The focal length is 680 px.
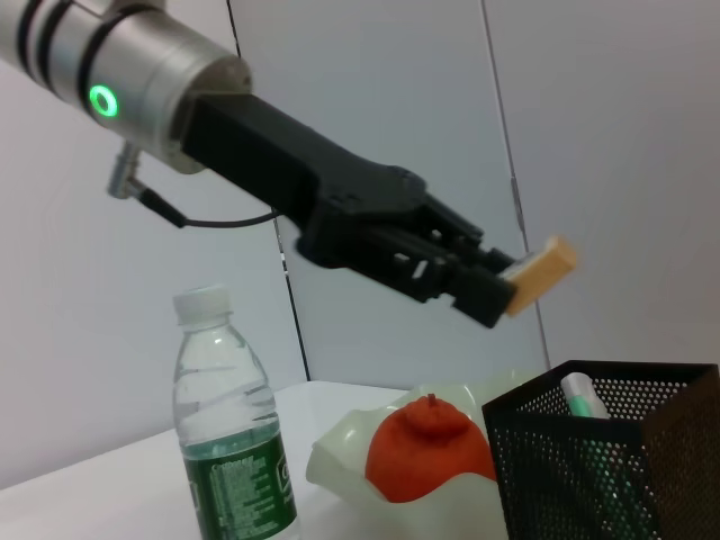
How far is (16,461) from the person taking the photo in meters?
0.734

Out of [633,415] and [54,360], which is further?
[54,360]

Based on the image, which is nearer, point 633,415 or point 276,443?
point 633,415

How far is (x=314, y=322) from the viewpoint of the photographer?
89.7 centimetres

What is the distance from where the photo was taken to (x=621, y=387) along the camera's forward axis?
1.059ft

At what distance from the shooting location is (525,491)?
28.4 cm

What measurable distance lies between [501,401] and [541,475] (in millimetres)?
38

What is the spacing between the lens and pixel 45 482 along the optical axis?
2.326 feet

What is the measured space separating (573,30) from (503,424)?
0.372 metres

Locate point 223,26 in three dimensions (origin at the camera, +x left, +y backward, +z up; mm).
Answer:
(186, -887, 316)

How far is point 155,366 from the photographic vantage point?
82.0cm

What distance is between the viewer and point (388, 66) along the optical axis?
698mm

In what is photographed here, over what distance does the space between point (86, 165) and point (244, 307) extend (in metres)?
0.254

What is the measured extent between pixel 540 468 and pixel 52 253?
2.129 ft

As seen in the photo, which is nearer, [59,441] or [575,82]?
[575,82]

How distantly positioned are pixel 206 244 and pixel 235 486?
51.1 centimetres

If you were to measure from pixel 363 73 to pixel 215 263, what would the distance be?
30.9cm

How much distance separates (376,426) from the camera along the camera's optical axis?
0.516m

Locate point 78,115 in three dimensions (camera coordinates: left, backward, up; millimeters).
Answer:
(329, -782, 177)

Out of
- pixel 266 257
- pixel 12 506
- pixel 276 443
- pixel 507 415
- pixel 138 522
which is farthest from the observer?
pixel 266 257

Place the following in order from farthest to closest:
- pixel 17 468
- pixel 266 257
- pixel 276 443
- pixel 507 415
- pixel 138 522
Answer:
pixel 266 257 > pixel 17 468 > pixel 138 522 > pixel 276 443 > pixel 507 415

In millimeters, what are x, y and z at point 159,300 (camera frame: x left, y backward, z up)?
(252, -826, -36)

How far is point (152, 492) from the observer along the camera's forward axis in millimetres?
608
